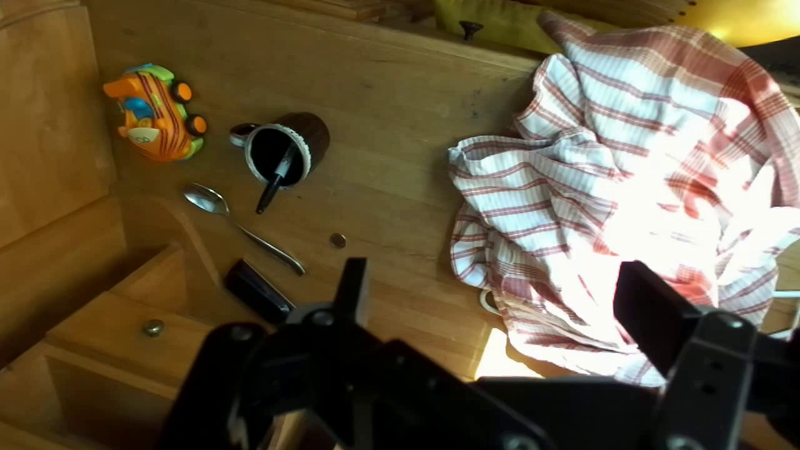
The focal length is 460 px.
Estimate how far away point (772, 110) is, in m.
0.435
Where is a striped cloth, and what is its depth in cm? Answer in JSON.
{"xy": [645, 174], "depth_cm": 48.4}
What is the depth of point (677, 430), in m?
0.072
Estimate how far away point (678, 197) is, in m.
0.498
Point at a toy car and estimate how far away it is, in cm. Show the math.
Pixel: (165, 130)
Opposite edges: (118, 131), (190, 99)
Apparent size = sqrt((190 - 118)^2 + (131 - 99)^2) = 79 px
Real size: about 9.7 cm
Depth = focal length * real size / apparent size = 460 * 9.7 / 79 = 56.5 cm
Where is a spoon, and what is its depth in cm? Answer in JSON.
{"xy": [204, 197], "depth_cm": 65.2}
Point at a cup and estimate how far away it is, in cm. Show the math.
Pixel: (276, 136)
Opposite edges: (249, 168), (329, 139)
Apparent size = sqrt((329 - 249)^2 + (168 - 139)^2) = 85 px
Real size: about 10.0 cm
Depth = focal length * real size / apparent size = 460 * 10.0 / 85 = 54.1 cm
